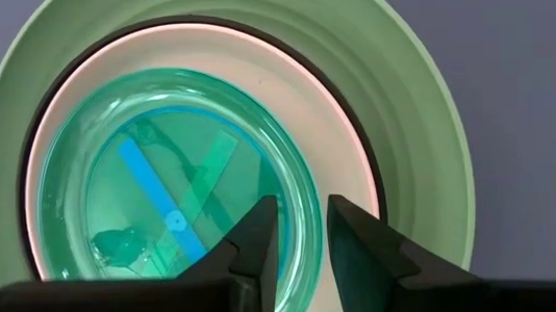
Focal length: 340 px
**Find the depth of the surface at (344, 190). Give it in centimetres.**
14.5 cm

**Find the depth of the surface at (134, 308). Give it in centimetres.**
3.5 cm

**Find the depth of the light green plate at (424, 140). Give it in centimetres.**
14.0 cm

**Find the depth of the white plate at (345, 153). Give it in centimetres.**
14.2 cm

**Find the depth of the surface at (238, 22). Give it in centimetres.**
15.8 cm

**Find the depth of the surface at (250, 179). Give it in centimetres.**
16.3 cm

